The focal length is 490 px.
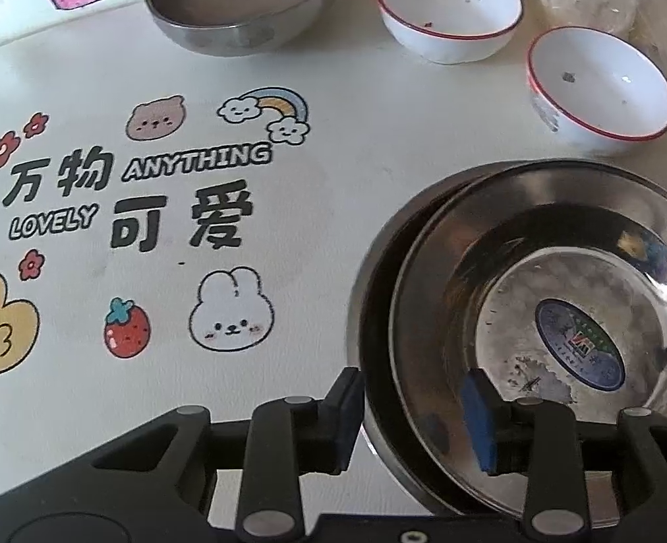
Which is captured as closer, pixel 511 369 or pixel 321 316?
pixel 511 369

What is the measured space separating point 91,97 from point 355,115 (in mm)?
183

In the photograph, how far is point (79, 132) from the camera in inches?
11.04

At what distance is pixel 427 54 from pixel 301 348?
7.07 inches

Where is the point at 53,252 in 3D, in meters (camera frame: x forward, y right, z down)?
(0.247, -0.159, -0.010)

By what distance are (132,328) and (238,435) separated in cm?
15.4

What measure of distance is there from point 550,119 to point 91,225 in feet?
0.832

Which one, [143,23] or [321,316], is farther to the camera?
[143,23]

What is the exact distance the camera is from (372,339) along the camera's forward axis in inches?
7.06

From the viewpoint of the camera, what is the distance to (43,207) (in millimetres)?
259

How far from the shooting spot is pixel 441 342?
0.188 metres

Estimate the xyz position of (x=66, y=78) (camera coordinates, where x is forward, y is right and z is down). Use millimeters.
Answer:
(303, -201, -136)

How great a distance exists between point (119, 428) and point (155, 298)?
0.065 meters

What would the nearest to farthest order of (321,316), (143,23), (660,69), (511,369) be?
1. (511,369)
2. (321,316)
3. (660,69)
4. (143,23)

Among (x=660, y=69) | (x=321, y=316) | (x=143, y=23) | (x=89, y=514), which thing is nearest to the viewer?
(x=89, y=514)

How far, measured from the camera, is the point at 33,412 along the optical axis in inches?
8.32

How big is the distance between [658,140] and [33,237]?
0.381m

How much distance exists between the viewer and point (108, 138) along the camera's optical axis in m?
0.276

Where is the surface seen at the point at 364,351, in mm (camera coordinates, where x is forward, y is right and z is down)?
(177, 11, 29)

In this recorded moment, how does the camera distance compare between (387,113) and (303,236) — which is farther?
(387,113)

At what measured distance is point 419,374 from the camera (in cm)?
17.6

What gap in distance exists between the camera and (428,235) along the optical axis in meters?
0.196

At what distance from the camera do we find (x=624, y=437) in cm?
7.6
